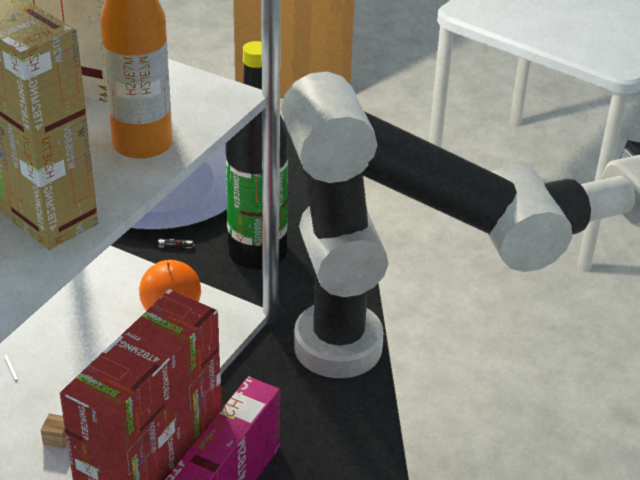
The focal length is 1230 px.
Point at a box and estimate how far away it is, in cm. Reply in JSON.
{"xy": [146, 394], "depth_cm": 111.8}
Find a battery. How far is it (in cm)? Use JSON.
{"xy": [175, 243], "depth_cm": 159.6}
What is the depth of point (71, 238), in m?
1.104
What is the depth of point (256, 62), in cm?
140.9
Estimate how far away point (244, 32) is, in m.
2.908
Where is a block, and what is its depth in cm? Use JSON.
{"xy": [54, 431], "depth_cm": 130.5}
